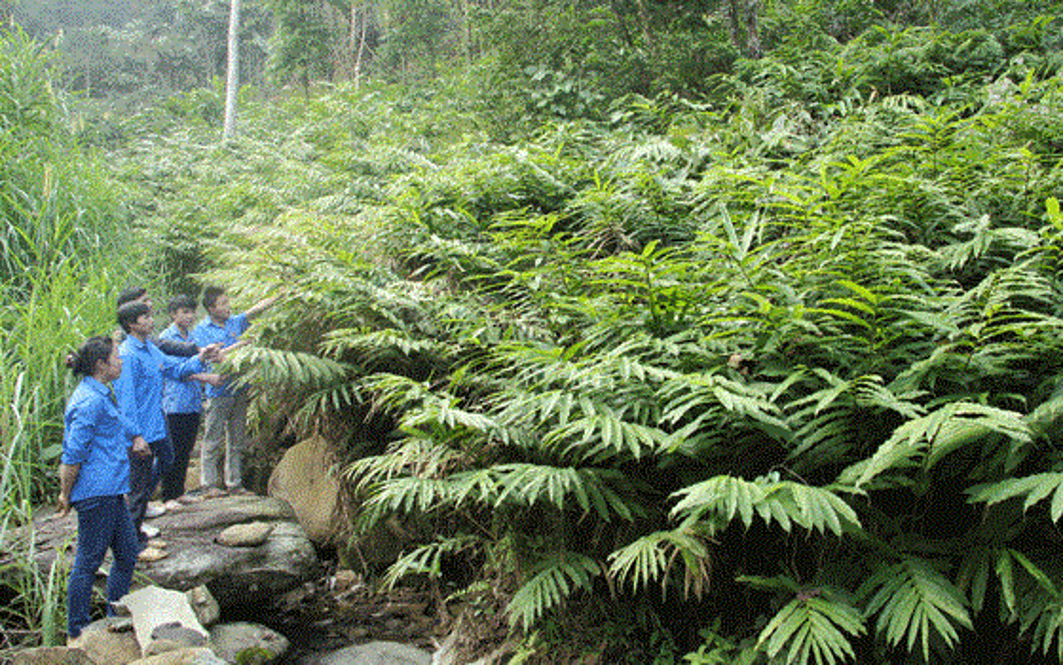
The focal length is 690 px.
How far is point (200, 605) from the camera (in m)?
4.660
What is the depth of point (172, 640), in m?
4.035
